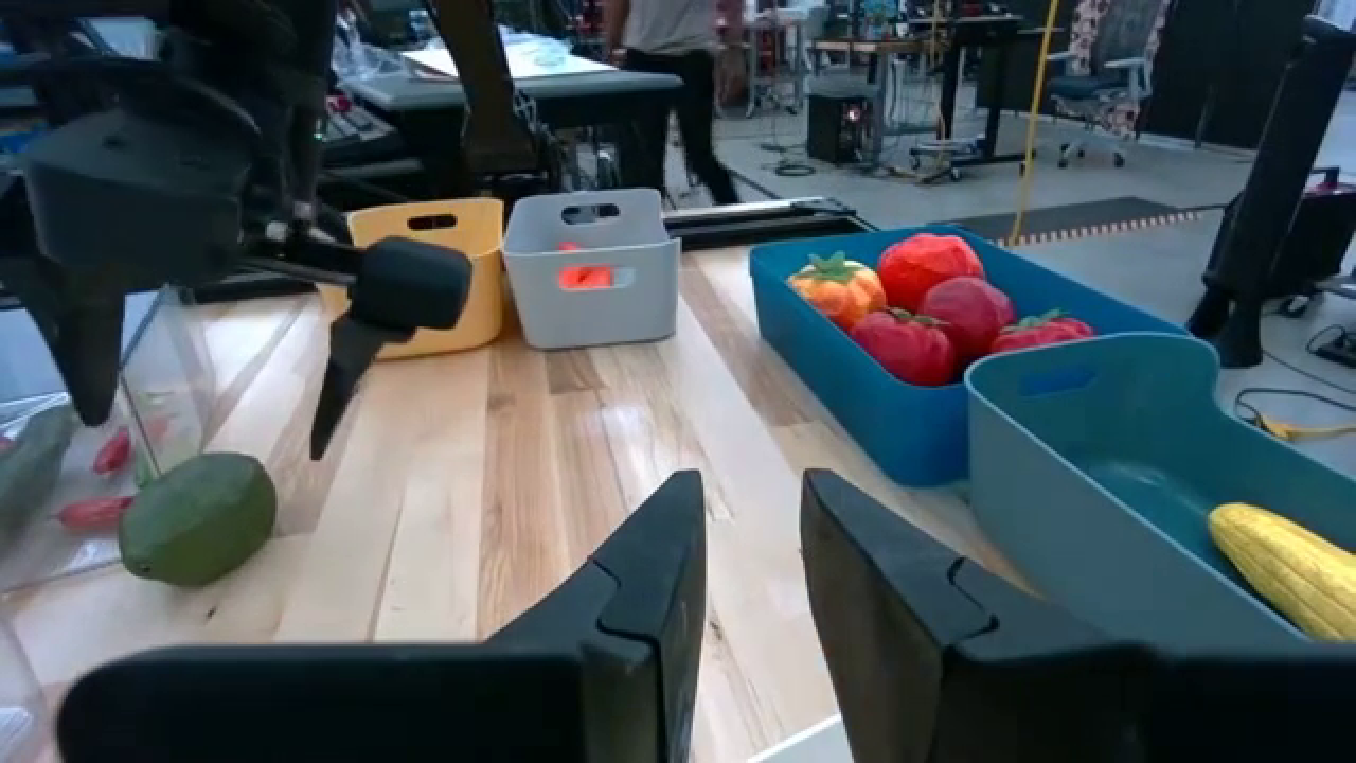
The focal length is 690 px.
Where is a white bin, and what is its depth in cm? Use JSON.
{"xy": [604, 221], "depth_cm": 68.3}
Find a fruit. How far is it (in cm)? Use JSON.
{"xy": [195, 526], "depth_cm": 31.3}
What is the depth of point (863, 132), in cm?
548.8
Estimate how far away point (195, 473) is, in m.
0.337
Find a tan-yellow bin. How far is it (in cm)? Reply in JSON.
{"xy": [458, 223], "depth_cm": 67.7}
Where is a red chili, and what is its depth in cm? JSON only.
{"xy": [96, 511], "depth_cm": 36.6}
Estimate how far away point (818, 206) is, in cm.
85.4
